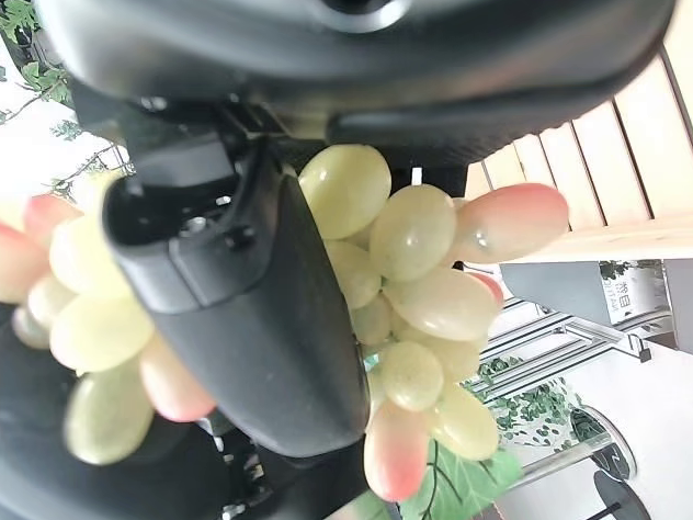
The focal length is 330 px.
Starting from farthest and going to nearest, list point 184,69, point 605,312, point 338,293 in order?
1. point 605,312
2. point 338,293
3. point 184,69

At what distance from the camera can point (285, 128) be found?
0.07 meters

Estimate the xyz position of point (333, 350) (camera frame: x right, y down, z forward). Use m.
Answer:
(-0.003, 0.022, 0.079)

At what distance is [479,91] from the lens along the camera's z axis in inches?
2.20

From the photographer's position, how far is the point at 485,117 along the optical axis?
0.06m

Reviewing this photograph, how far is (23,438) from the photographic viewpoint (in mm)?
95

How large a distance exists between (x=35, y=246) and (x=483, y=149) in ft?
0.41

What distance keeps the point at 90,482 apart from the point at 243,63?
0.14 metres

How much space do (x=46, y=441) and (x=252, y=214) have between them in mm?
107

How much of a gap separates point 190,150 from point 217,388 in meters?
0.05

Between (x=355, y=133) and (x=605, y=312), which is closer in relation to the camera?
(x=355, y=133)

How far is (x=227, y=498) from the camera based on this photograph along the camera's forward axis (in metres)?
0.14

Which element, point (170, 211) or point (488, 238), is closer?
point (170, 211)

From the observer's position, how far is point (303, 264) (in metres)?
0.07

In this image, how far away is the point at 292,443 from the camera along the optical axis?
8.1cm

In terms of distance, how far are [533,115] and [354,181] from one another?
4.0cm

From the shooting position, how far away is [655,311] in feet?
1.45

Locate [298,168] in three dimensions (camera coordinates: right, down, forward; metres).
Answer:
(-0.013, -0.024, 0.086)

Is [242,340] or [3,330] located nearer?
[242,340]

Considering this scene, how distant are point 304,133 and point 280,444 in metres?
0.07

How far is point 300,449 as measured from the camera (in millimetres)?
84

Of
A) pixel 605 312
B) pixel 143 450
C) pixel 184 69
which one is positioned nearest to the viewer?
pixel 184 69

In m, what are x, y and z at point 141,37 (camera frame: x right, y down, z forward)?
(-0.029, -0.031, 0.046)
